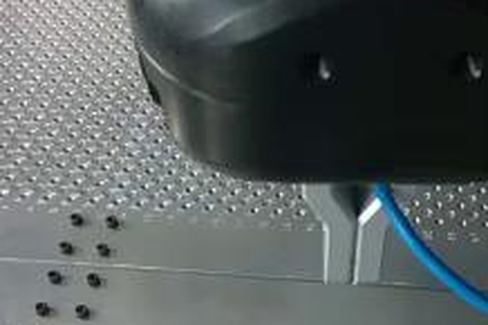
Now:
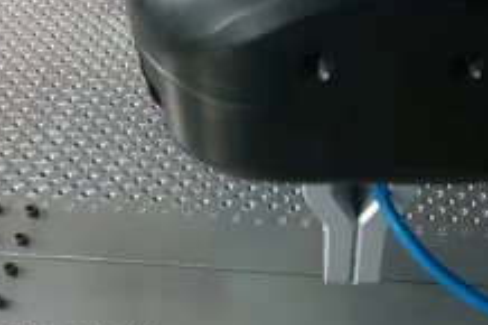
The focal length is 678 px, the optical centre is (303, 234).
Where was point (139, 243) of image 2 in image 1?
[216, 253]
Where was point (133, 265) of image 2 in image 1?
[210, 276]
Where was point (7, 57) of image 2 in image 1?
[83, 70]
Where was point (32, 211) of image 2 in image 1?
[112, 222]
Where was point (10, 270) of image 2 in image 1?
[92, 280]
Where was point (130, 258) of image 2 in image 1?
[208, 269]
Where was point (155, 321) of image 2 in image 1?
out of view
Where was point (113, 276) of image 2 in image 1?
[191, 287]
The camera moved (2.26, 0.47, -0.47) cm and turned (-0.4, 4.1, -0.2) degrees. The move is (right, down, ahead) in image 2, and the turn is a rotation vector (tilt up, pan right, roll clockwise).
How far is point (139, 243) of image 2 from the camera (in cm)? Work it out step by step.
Match in image 1: (216, 253)
Lens distortion: small
With the camera's turn undone = (216, 253) rotated by (0.4, -4.1, 0.2) degrees = (166, 248)
Shift in x = 166 − 139 = 27 px
Pixels from centre = 166 − 303 = -137 px
Depth = (focal length × move right − pixels from centre × move ahead) / shift = (678 × 2.26 − (-137) × (-0.47)) / 27 = (1532.28 − 64.39) / 27 = 1467.89 / 27 = 54.4 cm
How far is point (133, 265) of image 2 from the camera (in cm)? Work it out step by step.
Match in image 1: (210, 276)
Lens distortion: small
With the camera's turn undone = (210, 276) rotated by (0.4, -4.1, 0.2) degrees = (160, 271)
Shift in x = 160 − 133 = 27 px
Pixels from centre = 160 − 303 = -143 px
Depth = (focal length × move right − pixels from centre × move ahead) / shift = (678 × 2.26 − (-143) × (-0.47)) / 27 = (1532.28 − 67.21) / 27 = 1465.07 / 27 = 54.3 cm
